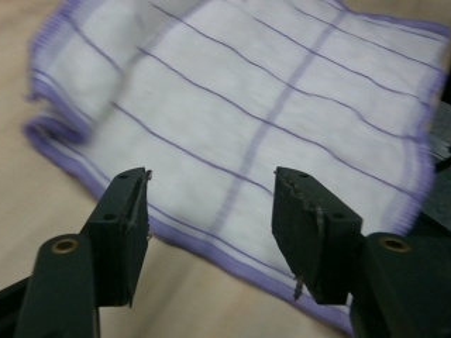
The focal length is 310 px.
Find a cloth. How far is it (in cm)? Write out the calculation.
Location: (209, 92)
Edge pixels: (33, 119), (431, 163)
Apparent size = sqrt((431 - 33)^2 + (163 - 119)^2) = 400 px
Actual size: about 23.4 cm
Distance from the camera = focal length * actual size / apparent size = 310 * 23.4 / 400 = 18.1 cm
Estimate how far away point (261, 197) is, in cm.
15.5
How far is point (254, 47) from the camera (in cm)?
21.7
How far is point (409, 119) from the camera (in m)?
0.208
